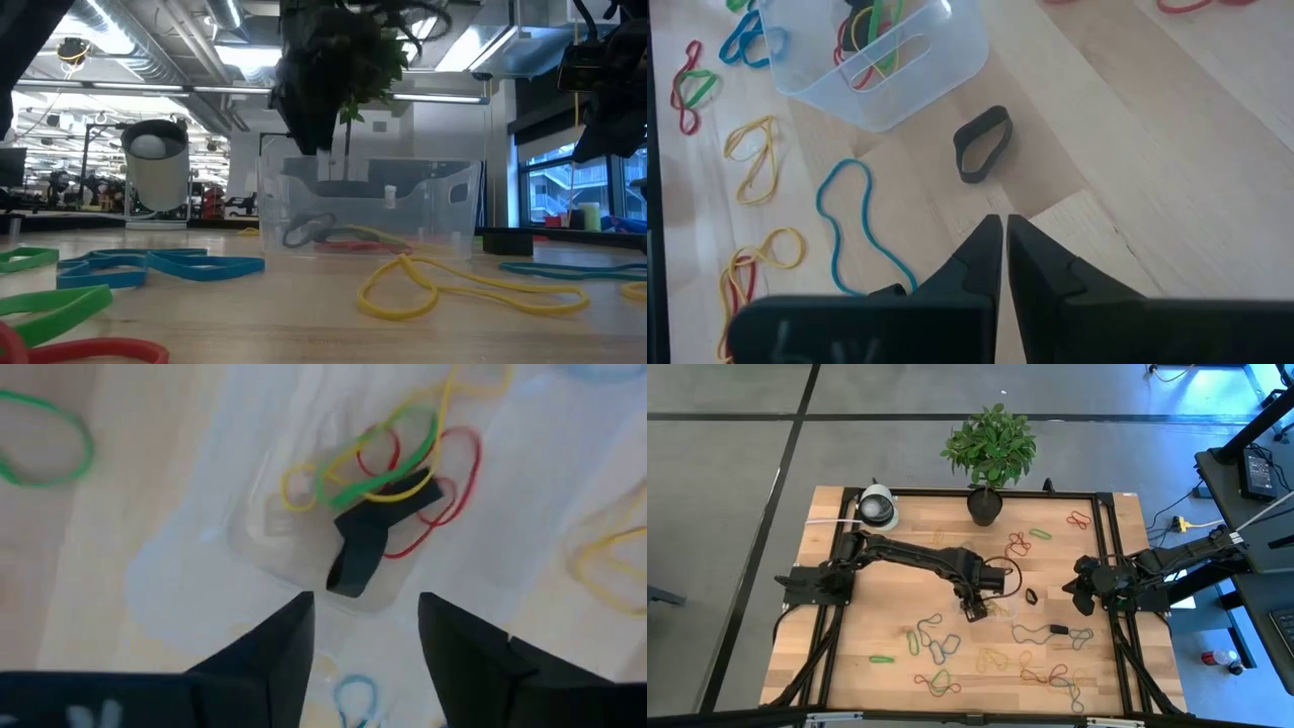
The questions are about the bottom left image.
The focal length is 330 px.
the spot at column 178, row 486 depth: 0.19m
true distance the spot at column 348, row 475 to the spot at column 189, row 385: 0.10m
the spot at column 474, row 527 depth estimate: 0.20m
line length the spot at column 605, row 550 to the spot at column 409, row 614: 0.13m
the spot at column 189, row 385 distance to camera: 0.18m
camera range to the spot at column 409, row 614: 0.21m
